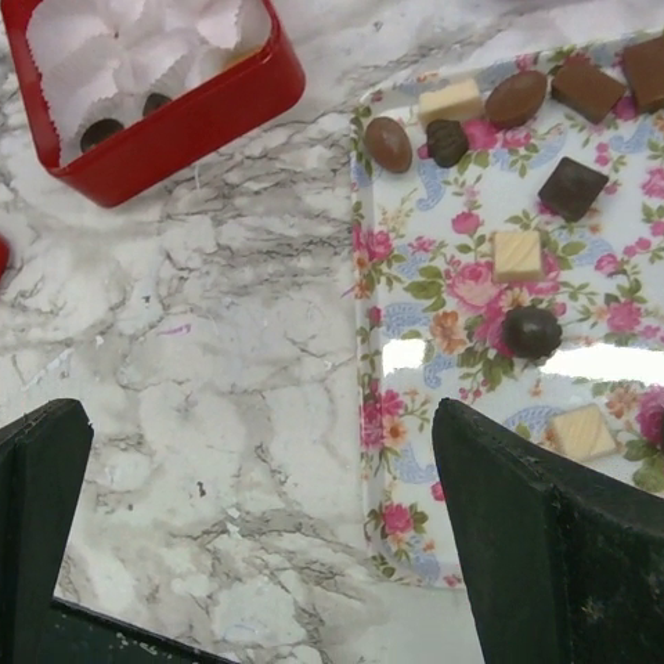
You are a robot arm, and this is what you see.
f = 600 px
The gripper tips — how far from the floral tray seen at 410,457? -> around 211 millimetres
